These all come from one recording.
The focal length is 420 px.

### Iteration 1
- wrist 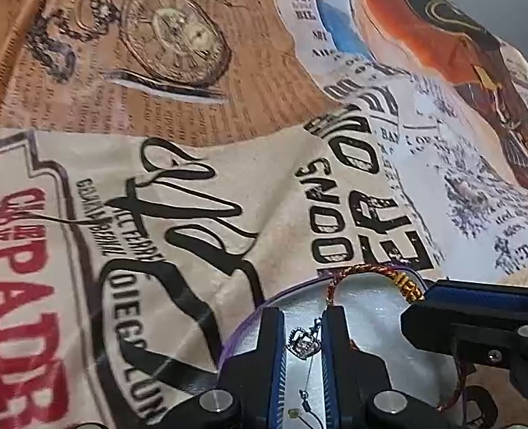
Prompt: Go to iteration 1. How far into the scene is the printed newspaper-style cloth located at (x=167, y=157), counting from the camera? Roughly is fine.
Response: 329 mm.

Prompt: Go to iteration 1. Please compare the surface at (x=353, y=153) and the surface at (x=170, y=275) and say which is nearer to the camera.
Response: The surface at (x=170, y=275).


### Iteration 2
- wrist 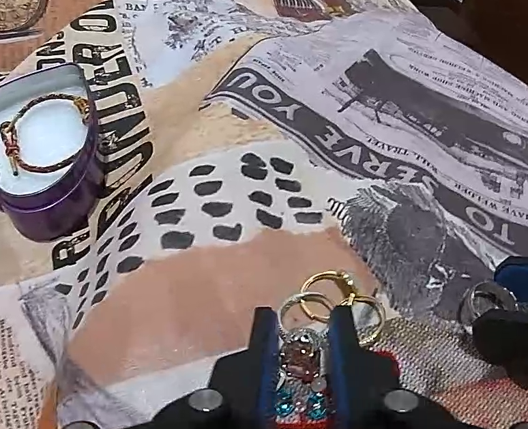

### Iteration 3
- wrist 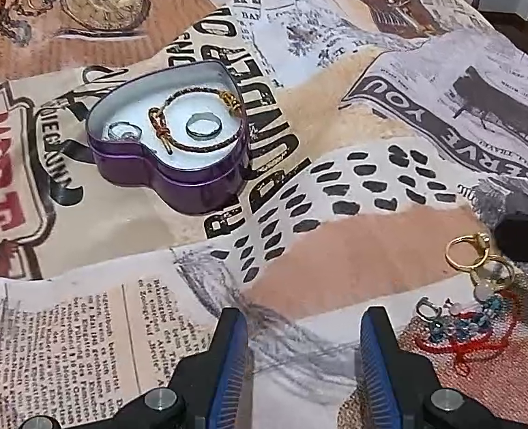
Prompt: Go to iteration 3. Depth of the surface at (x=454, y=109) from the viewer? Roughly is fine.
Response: 252 mm.

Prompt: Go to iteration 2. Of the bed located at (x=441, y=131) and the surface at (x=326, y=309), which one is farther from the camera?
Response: The bed located at (x=441, y=131).

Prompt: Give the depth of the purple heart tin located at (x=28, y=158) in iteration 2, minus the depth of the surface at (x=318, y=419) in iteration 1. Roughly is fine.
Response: 57 mm.

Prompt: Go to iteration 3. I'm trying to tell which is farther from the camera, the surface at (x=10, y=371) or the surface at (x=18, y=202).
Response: The surface at (x=18, y=202).

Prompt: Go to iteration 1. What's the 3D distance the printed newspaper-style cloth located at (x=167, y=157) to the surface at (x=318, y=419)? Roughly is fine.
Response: 247 mm.

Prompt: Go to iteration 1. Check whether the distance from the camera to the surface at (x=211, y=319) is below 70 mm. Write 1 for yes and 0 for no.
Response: 0

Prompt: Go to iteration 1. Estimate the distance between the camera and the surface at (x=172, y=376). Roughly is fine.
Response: 160 mm.

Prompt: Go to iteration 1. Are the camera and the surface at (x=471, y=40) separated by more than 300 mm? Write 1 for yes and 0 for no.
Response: 1

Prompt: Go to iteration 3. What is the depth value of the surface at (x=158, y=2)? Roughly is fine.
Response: 517 mm.

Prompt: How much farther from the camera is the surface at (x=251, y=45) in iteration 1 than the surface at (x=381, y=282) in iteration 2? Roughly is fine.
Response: 307 mm.

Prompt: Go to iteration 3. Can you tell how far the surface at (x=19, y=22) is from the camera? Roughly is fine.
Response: 403 mm.

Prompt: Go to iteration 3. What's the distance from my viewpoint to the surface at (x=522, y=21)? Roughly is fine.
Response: 1733 mm.

